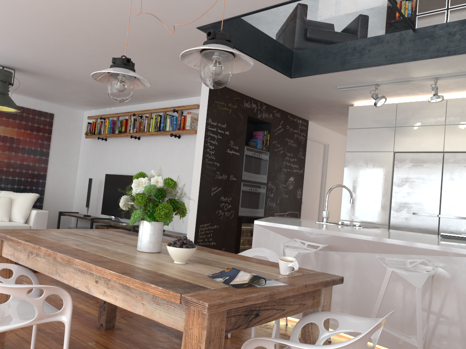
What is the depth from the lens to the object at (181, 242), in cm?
194.0
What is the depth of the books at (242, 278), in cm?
166.3
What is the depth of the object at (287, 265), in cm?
187.5
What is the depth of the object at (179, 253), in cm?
193.8
